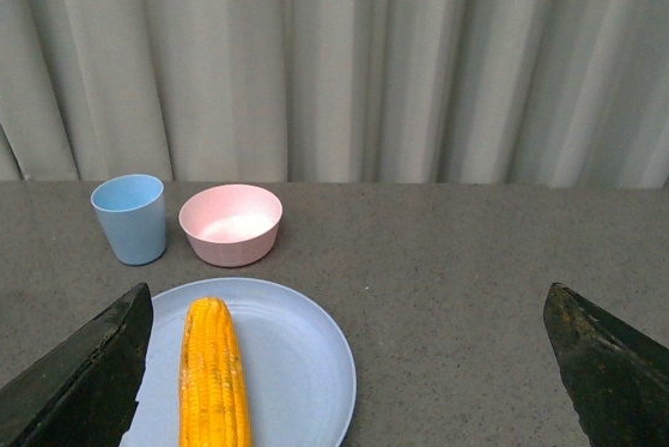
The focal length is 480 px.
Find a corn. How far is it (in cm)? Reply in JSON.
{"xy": [216, 430], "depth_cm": 31.7}
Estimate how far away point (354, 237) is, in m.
0.59
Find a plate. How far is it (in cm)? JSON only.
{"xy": [295, 349], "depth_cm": 43.0}
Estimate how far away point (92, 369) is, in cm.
7.5
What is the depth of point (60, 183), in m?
0.71
